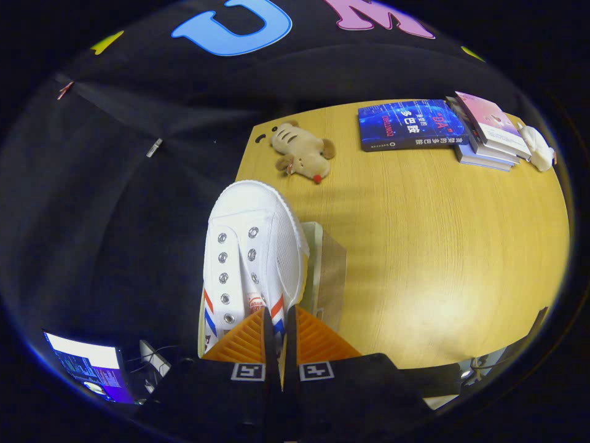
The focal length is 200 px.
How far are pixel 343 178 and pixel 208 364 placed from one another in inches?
18.56

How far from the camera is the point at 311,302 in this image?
0.216 m

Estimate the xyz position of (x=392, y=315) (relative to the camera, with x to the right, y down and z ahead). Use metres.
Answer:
(0.181, 0.194, 0.299)

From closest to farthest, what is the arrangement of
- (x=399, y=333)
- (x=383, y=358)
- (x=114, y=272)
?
(x=383, y=358) < (x=399, y=333) < (x=114, y=272)

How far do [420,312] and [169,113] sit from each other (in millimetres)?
1132

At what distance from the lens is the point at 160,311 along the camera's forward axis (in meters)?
0.639

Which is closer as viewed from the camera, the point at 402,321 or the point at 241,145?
the point at 402,321

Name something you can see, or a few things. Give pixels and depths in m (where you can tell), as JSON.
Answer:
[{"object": "storage box", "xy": [329, 271], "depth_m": 0.267}, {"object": "white shoe", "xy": [252, 246]}]

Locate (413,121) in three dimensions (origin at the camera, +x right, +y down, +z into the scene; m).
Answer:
(0.287, -0.276, 0.364)

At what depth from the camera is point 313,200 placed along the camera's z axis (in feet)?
1.577

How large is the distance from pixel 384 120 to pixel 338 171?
0.205 meters

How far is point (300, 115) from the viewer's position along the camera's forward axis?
2.162ft

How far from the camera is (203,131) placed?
0.800 meters

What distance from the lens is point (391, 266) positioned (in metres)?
0.339

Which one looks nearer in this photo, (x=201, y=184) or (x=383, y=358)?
(x=383, y=358)

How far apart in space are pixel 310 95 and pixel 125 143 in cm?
81.4

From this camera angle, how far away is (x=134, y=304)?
55.8 cm

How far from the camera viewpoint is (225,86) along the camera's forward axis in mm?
552
